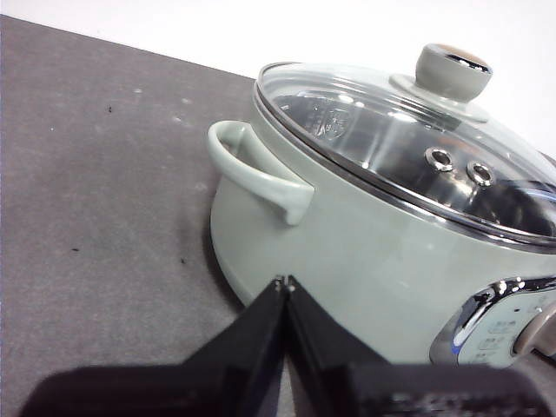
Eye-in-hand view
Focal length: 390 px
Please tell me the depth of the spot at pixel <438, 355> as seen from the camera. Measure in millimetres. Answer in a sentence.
The spot at pixel <438, 355> has a depth from the camera of 215 mm.
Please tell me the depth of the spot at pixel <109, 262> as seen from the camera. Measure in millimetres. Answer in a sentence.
The spot at pixel <109, 262> has a depth from the camera of 277 mm.
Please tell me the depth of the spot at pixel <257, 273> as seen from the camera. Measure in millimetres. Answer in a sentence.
The spot at pixel <257, 273> has a depth from the camera of 240 mm.
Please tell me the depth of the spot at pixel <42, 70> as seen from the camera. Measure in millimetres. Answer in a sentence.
The spot at pixel <42, 70> has a depth from the camera of 489 mm.
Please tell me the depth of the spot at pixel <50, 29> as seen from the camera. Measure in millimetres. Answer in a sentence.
The spot at pixel <50, 29> has a depth from the camera of 616 mm.
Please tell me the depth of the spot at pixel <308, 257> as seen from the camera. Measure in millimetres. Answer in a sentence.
The spot at pixel <308, 257> has a depth from the camera of 213 mm.
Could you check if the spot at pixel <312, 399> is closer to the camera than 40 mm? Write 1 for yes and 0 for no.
0
